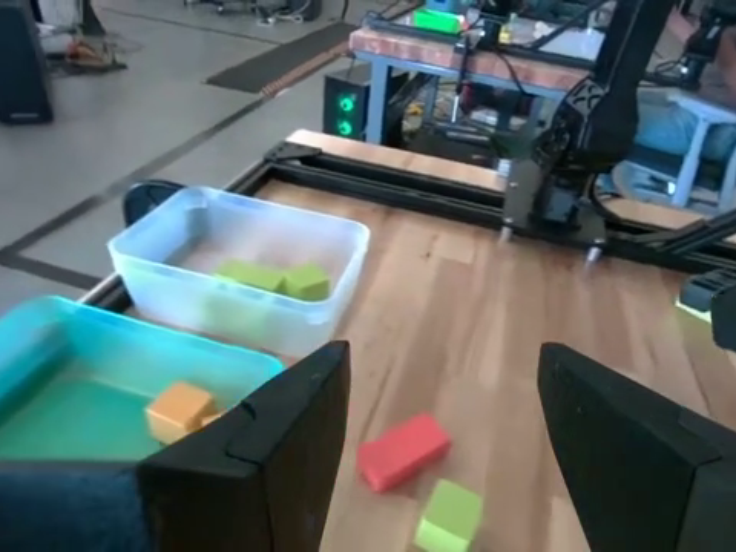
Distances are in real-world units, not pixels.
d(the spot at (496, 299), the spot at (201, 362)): 291 mm
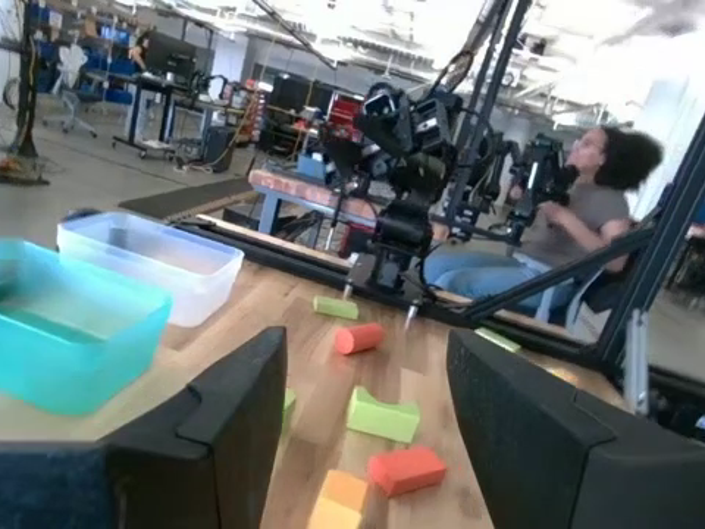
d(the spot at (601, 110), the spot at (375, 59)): 2048 mm
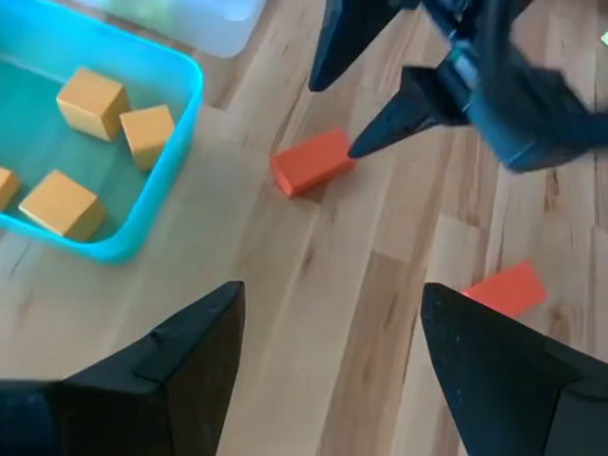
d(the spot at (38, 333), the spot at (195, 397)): 216 mm
